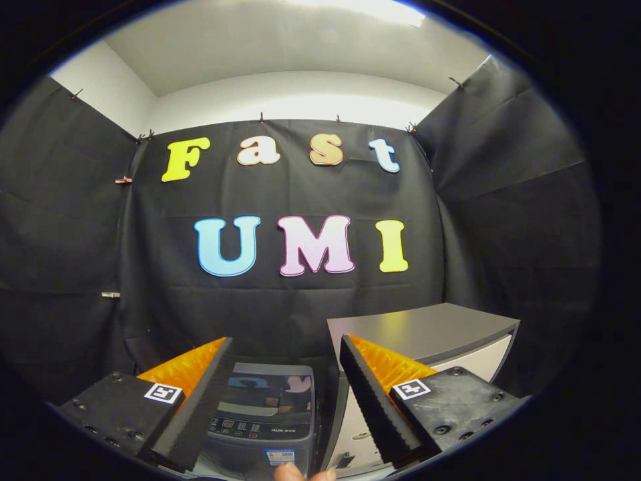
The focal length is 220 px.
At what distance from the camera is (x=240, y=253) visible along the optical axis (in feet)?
3.075

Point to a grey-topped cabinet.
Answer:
(422,331)

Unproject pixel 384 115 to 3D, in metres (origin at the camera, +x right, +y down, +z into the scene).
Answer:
(0.530, -1.082, 1.352)

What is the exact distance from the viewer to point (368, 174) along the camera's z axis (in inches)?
46.83

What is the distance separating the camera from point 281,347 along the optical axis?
87.0 centimetres

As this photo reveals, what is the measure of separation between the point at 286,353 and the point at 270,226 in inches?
27.04

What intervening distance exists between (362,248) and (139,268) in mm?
1127

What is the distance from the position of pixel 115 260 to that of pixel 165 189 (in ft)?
1.724

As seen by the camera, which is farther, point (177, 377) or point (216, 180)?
point (216, 180)

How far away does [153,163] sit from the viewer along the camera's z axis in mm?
942

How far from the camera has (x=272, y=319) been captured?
897 mm

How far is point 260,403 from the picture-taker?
373 millimetres

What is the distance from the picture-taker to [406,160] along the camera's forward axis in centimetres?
125.1

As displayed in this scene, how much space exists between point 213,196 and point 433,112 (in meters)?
1.388

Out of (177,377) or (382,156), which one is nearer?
(177,377)

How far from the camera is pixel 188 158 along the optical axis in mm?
1001

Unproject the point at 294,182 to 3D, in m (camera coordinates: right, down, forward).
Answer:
(-0.129, -0.347, 1.089)

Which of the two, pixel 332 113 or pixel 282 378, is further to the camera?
pixel 332 113

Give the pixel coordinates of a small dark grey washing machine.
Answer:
(264,417)
